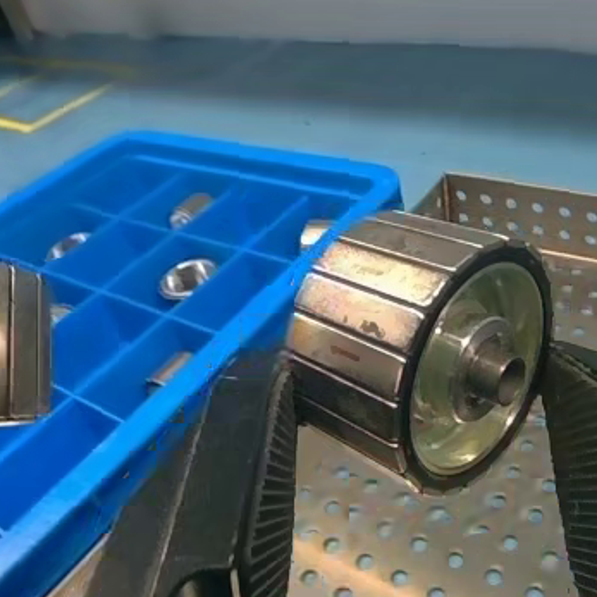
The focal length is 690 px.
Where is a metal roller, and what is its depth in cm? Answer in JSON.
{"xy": [420, 329], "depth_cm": 8.4}
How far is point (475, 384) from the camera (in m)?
0.090
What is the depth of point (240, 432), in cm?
7.3
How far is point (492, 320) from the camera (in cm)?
9.3
